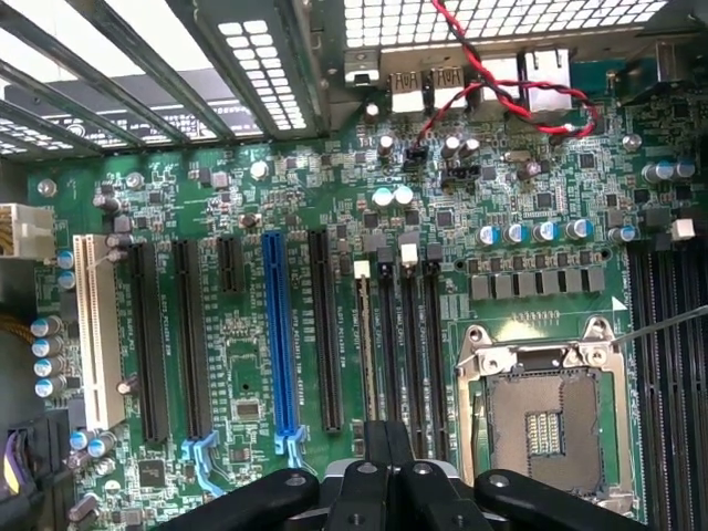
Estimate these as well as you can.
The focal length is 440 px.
(1) Which of point (240, 47) and point (25, 367) is at the front, depth-wise?
Solution: Point (240, 47)
(2) i need the depth for the ram at (368, 354)
(in inches) Roughly is fine.
Solution: 8 inches
(3) Tell me if point (586, 217) is beyond 6 inches from the camera.
Solution: Yes
